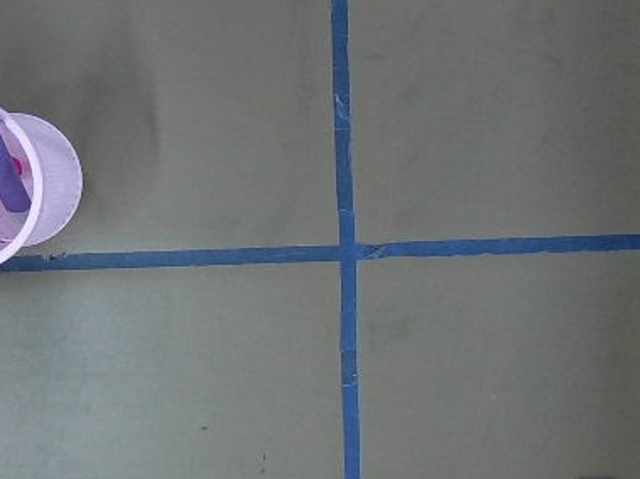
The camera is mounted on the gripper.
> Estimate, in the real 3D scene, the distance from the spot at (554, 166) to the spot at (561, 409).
about 15.5 cm
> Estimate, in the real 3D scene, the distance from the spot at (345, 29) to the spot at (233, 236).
about 14.5 cm
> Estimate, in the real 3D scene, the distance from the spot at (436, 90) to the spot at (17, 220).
about 27.0 cm
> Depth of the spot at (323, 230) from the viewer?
about 48.9 cm
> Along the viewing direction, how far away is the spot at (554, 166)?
about 49.2 cm
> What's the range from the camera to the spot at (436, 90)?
about 48.3 cm
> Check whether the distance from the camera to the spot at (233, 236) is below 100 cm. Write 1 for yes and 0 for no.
1
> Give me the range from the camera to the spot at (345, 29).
about 47.5 cm
